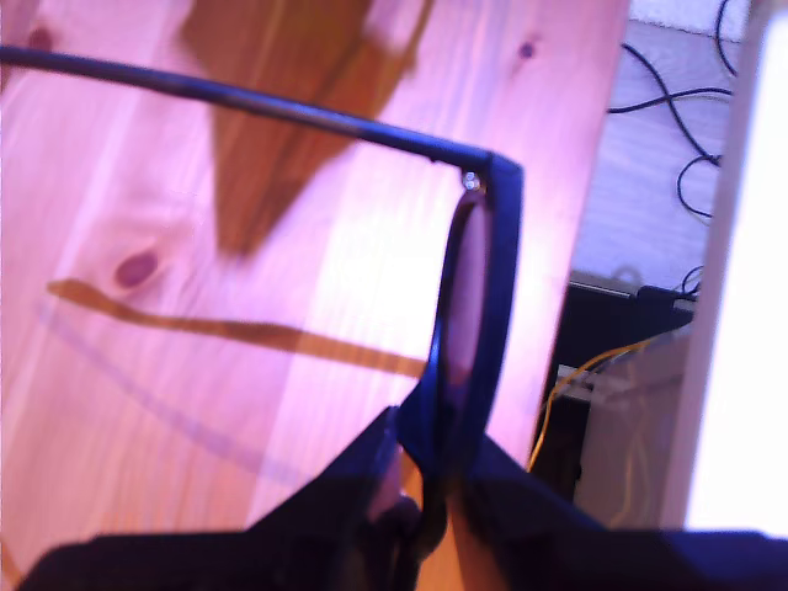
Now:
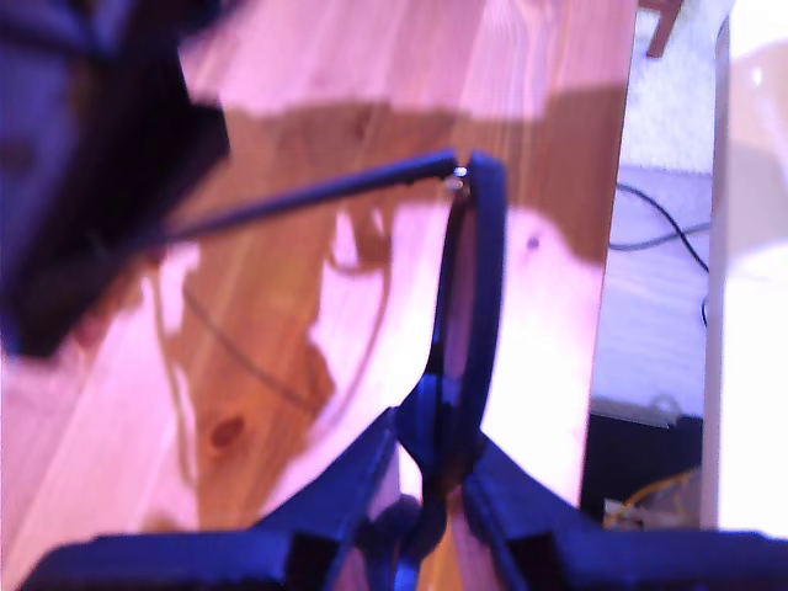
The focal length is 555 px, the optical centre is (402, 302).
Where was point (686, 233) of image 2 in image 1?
[673, 97]
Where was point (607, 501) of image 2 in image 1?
[561, 367]
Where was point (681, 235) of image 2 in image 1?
[668, 100]
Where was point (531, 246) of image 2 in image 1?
[523, 55]
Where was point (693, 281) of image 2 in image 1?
[673, 149]
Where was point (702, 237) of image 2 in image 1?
[690, 103]
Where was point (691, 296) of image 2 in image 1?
[669, 166]
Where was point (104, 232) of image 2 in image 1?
moved
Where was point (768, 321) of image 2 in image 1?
out of view
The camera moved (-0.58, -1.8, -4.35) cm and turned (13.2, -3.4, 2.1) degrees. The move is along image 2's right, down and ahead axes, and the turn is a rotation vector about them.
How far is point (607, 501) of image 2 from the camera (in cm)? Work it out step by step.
Match in image 1: (561, 367)
Lens distortion: small
Corrected for the turn = (561, 367) rotated by (-13.2, 3.4, -2.1) degrees = (612, 498)
Shift in x = 612 - 607 = 5 px, too small to triangulate
Depth by eye ≈ 80.8 cm
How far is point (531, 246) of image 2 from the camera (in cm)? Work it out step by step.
Match in image 1: (523, 55)
Lens distortion: small
Corrected for the turn = (523, 55) rotated by (-13.2, 3.4, -2.1) degrees = (542, 189)
Shift in y = 189 - 246 = -57 px
Pixels from centre = 189 - 302 = -113 px
Depth = (focal length × move down - pixels from centre × move ahead) / shift = (555 × (-1.8) - (-113) × (-4.35)) / (-57) = (-999 - 491.55) / (-57) = -1490.55 / (-57) = 26.1 cm
